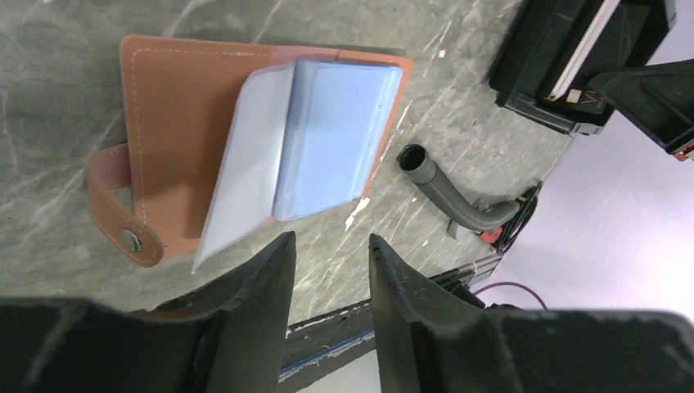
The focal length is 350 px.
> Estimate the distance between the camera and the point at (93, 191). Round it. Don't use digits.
Thirteen centimetres
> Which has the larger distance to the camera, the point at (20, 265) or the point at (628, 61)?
The point at (628, 61)
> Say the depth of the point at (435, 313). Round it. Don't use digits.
Seven centimetres
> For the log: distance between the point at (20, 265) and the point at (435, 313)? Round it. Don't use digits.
Sixteen centimetres
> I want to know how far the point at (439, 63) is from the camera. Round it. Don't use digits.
Twenty-five centimetres
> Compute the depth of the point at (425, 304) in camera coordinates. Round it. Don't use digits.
Eight centimetres
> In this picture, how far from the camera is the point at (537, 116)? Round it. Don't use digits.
Twenty-nine centimetres
